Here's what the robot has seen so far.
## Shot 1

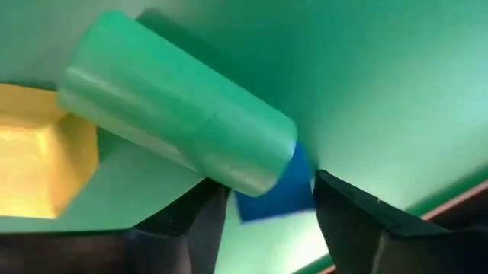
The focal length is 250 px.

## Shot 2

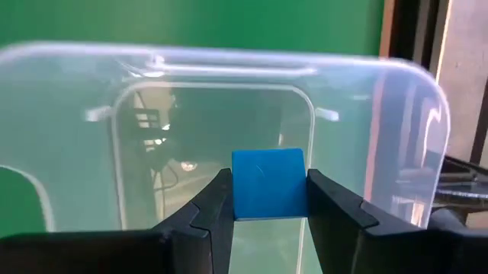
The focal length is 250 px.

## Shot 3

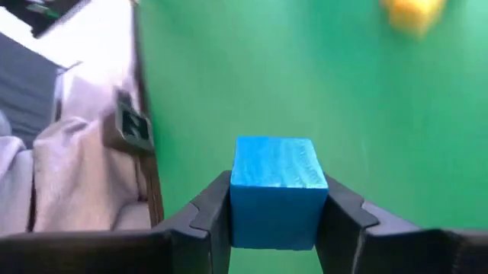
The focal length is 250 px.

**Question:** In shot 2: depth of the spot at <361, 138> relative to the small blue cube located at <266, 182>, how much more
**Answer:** 8.7 cm.

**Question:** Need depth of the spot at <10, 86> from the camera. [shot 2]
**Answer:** 12.4 cm.

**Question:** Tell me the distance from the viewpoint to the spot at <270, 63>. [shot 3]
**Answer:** 26.8 cm.

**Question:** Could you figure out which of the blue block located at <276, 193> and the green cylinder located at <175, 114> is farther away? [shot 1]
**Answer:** The blue block.

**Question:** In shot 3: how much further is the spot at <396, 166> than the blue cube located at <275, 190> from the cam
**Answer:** 10.9 cm.

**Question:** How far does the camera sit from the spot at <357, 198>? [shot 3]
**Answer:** 7.6 cm.

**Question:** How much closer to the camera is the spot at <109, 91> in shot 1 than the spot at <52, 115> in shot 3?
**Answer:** 34.7 cm.

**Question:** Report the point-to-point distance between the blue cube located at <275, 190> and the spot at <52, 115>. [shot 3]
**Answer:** 47.3 cm.

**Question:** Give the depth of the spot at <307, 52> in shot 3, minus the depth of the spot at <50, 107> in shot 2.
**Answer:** 12.4 cm.

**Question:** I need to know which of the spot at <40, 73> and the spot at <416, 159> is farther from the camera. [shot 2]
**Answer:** The spot at <416, 159>.

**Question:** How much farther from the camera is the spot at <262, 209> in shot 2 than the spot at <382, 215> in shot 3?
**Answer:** 2.6 cm.

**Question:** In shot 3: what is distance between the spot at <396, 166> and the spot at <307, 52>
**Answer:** 13.9 cm.

